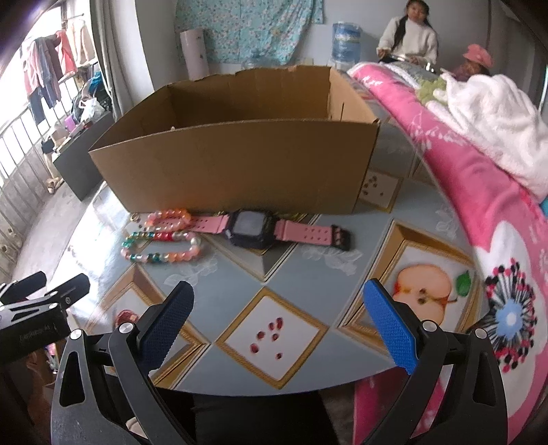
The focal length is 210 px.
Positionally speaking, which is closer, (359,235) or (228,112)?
(359,235)

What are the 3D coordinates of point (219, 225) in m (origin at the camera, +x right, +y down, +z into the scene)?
(-0.054, 0.000, 0.187)

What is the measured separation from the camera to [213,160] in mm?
146

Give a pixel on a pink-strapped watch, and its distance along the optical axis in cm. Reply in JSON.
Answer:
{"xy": [252, 229], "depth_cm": 17.6}

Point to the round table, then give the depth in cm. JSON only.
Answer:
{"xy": [308, 274], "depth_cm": 15.5}

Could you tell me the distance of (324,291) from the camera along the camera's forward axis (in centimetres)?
14.6

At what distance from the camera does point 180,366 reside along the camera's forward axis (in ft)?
0.397

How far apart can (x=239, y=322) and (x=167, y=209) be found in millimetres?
139

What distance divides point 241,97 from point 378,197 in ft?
0.841

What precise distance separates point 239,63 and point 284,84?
1.830 metres

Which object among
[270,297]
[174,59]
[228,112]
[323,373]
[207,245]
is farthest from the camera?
[174,59]

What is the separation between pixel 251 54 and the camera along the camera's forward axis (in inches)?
52.75

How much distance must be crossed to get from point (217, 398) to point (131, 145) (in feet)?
0.682

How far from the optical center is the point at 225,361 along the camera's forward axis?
4.86 inches

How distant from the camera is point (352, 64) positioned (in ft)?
4.092

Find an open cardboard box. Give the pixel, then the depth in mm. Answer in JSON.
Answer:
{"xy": [236, 171], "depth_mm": 157}

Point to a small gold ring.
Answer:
[134, 216]

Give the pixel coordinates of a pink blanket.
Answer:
(480, 192)

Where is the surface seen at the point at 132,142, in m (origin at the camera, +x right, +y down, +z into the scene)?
(-0.119, -0.067, 0.131)

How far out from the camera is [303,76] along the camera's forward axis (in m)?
0.262

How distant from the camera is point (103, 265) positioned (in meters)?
0.171

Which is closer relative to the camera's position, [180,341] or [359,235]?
[180,341]
